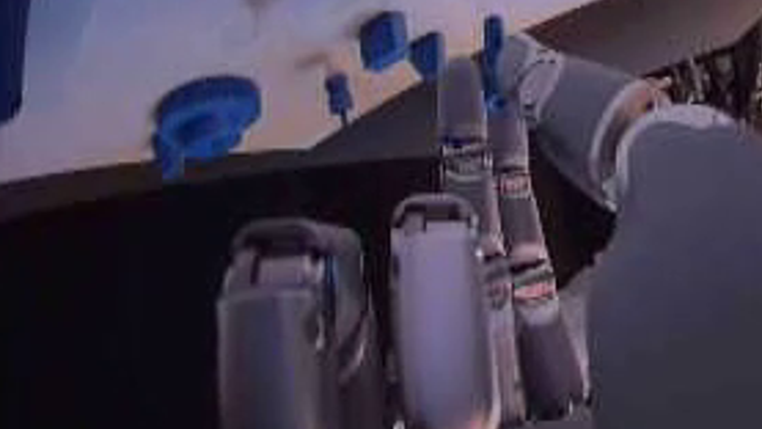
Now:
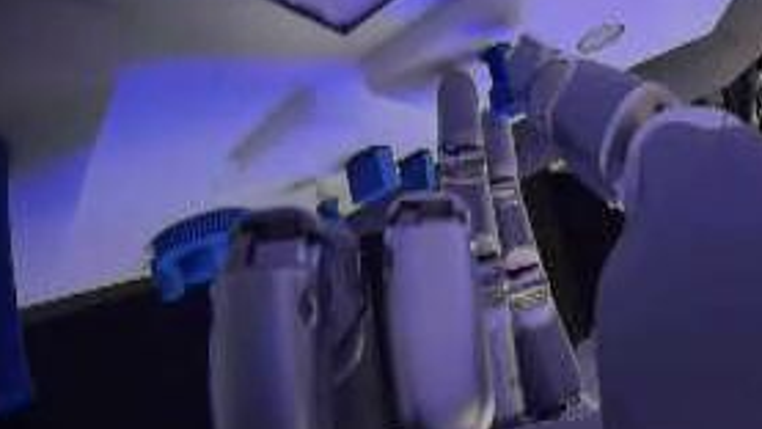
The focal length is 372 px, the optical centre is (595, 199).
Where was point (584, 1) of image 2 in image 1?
out of view
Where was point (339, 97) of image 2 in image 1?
out of view
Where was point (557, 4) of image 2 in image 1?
out of view
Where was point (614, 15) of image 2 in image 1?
out of view
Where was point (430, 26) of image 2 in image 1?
out of view
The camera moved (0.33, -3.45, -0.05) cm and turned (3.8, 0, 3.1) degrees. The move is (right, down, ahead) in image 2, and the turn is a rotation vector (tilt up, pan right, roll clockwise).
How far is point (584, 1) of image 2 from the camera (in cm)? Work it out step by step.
Match in image 1: out of view, so can't triangulate
Depth ≈ 12.6 cm
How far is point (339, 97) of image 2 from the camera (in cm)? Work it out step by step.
Match in image 1: out of view, so can't triangulate
Depth ≈ 10.7 cm
